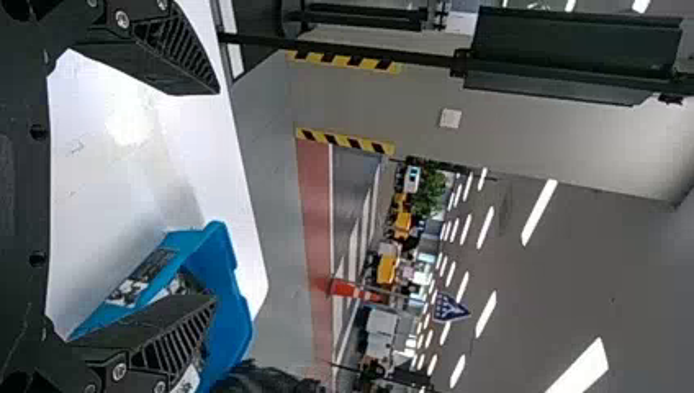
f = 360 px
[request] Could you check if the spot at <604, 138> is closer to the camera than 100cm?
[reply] no
